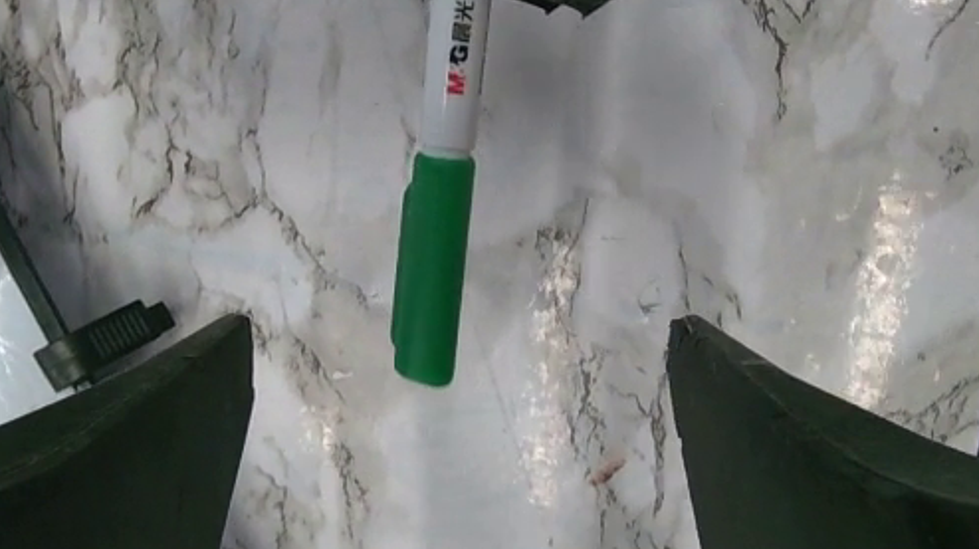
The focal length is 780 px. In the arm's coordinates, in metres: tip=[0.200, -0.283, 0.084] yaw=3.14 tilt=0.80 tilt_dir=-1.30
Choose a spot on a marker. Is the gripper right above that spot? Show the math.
Marker: at (425, 288)
Where the gripper would land: (461, 337)
Offset right in the picture ≈ -0.002 m
Offset up in the picture ≈ 0.012 m
Picture right, in the arm's axes = (cos(yaw), sin(yaw)) = (cos(3.14), sin(3.14)) = (-1.000, 0.002)
Picture up, in the arm's axes = (-sin(yaw), cos(yaw)) = (-0.002, -1.000)
Move = offset right * picture right + offset up * picture up = -0.002 * (-1.000, 0.002) + 0.012 * (-0.002, -1.000) = (0.002, -0.012) m
New position = tip + move = (0.200, -0.283) + (0.002, -0.012) = (0.202, -0.295) m
Length of the move = sqrt(0.002^2 + (-0.012)^2) = 0.012 m
Lined up (within 0.02 m)? 0.012 < 0.02, so yes
